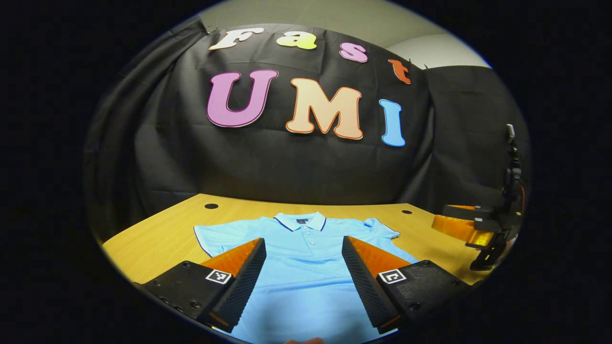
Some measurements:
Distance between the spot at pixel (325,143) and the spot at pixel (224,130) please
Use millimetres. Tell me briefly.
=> Close to 436 mm.
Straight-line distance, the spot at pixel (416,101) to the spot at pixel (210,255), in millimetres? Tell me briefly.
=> 1182 mm
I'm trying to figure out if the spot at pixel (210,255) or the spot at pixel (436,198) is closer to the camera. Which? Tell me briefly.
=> The spot at pixel (210,255), by the look of it.
